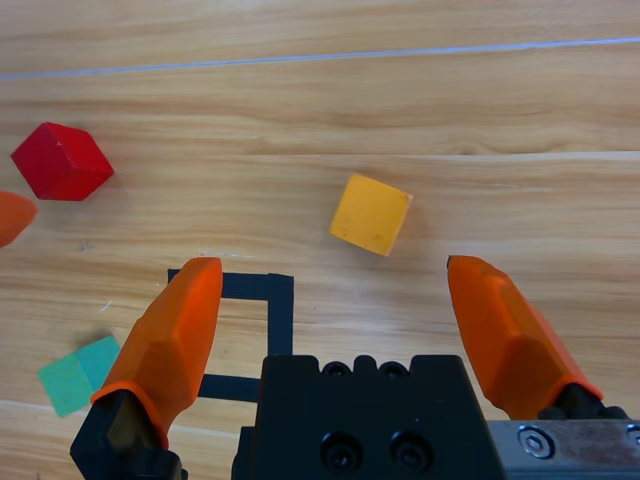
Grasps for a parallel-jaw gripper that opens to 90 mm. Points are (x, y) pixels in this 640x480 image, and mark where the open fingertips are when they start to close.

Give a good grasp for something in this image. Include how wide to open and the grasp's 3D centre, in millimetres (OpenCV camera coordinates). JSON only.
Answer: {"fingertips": [[331, 197], [415, 232]], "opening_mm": 61, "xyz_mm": [35, -23, 263]}

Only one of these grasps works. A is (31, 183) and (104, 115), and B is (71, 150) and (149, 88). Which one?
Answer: A

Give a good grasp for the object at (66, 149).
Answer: [[58, 112], [95, 217]]

